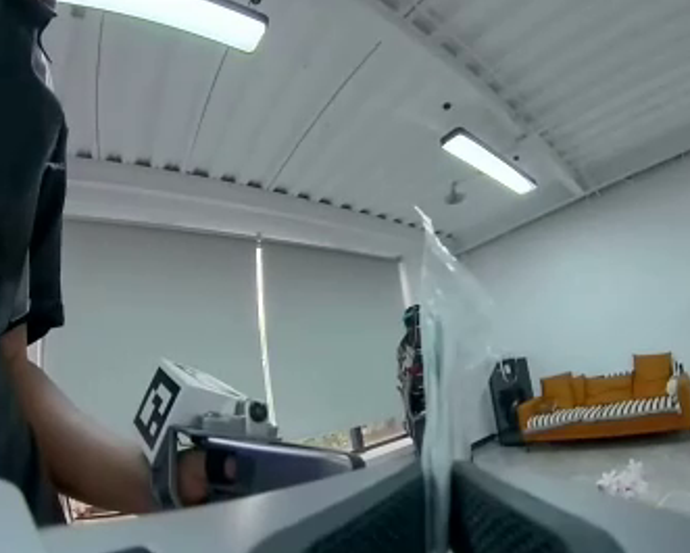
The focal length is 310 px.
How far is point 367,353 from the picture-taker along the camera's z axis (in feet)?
11.24

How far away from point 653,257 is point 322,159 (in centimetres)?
346.0

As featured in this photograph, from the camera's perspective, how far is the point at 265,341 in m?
2.95

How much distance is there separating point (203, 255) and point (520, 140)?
2.90 m

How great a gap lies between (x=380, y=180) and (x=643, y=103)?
2579 millimetres

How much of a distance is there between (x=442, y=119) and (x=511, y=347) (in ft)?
9.58

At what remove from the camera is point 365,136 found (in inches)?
99.51

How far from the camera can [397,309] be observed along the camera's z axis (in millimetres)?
3808

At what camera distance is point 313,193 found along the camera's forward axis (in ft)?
10.67

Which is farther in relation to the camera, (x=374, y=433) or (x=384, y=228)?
(x=384, y=228)

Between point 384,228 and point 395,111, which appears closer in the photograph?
point 395,111

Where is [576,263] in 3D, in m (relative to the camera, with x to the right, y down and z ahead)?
(2.645, -0.208, 3.000)

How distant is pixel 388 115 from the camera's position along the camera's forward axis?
2.31 meters

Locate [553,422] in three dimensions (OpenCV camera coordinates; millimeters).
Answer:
(2055, 1512, 2507)

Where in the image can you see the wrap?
[430, 387]

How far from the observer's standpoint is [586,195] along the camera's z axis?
9.541ft

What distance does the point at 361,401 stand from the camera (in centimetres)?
319.7

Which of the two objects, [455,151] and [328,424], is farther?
[328,424]
